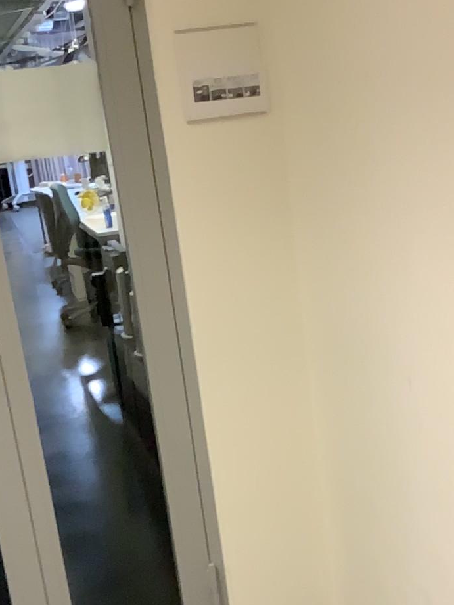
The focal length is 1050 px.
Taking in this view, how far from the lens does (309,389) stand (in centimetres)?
288

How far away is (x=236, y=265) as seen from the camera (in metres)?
2.78

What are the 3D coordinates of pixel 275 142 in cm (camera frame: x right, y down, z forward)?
(13, -41, 274)

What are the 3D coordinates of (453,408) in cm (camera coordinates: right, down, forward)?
(43, 20, 199)

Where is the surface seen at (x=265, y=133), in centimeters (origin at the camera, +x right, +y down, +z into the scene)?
(10, -43, 274)

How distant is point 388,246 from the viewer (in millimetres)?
2187

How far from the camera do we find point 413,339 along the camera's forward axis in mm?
2134

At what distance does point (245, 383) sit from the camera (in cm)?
284

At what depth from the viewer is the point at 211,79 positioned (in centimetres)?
269

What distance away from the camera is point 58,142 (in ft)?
8.82

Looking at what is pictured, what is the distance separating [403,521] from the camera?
2.34 m

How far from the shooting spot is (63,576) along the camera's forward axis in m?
3.56
